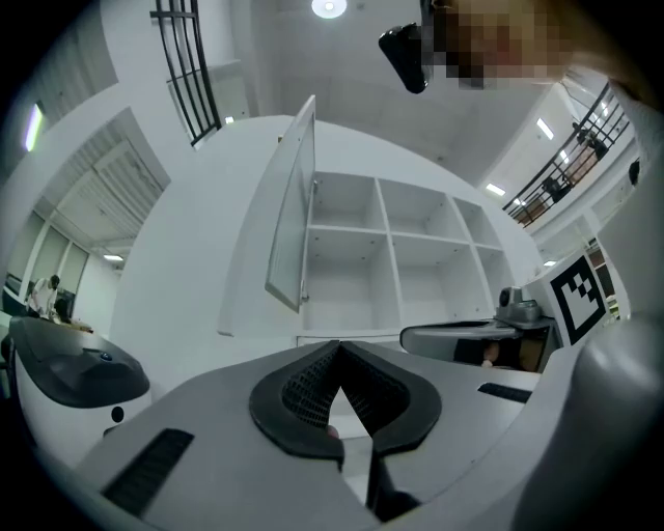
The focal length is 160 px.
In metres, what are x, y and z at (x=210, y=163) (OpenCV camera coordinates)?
(-0.960, -0.772, 0.880)

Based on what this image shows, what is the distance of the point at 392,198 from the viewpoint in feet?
2.382

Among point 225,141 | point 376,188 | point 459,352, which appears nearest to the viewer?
point 459,352

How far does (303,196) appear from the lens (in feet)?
1.213

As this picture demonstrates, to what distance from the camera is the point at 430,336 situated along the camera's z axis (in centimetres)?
12.1

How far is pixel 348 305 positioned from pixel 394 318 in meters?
0.228

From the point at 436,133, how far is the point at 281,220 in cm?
495.7

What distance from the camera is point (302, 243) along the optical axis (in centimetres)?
38.1

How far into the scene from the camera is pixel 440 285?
71.3 centimetres

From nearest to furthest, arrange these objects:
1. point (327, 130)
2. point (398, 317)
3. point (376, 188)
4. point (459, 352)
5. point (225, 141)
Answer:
point (459, 352)
point (398, 317)
point (376, 188)
point (225, 141)
point (327, 130)

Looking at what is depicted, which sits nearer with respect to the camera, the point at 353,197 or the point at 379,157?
the point at 353,197

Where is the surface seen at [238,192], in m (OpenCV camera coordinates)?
(-0.548, -0.404, 0.751)

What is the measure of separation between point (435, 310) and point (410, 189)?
59.2 cm

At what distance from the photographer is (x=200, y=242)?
0.588 metres

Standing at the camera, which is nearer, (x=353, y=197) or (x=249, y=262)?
(x=249, y=262)

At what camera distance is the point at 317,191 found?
27.59 inches

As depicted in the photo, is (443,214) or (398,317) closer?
(398,317)

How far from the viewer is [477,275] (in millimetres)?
505

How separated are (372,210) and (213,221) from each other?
769 mm

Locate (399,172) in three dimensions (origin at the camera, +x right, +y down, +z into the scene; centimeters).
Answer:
(52.1, -74.7, 111.7)

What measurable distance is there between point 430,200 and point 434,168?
1.000 metres

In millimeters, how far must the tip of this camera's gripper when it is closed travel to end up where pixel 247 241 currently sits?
108

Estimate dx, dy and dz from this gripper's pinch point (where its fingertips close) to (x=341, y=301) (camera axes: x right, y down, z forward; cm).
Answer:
(1.6, 9.7, 51.0)

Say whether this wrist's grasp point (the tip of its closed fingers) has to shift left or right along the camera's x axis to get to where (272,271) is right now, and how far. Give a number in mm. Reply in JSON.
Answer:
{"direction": "left", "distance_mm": 77}

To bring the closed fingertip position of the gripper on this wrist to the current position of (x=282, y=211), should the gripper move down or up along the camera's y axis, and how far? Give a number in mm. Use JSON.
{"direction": "up", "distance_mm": 125}

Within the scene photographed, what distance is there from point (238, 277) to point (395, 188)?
766 mm

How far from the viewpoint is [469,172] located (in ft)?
9.182
